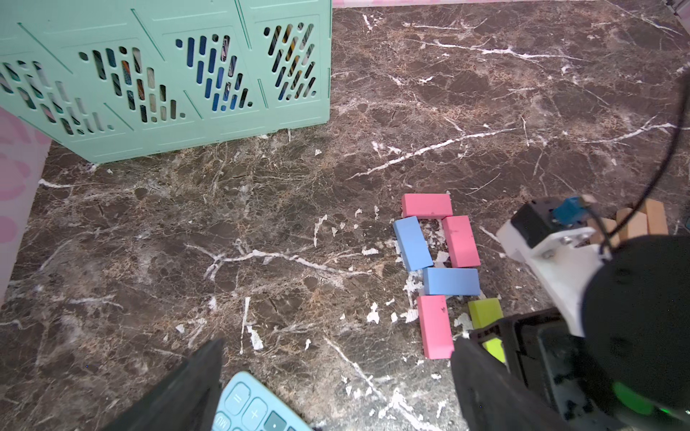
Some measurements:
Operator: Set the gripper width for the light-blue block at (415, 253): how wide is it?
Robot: 3.3 centimetres wide.
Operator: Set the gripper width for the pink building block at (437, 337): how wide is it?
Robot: 3.2 centimetres wide.
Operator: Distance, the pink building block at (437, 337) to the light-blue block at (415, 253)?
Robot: roughly 8.7 centimetres
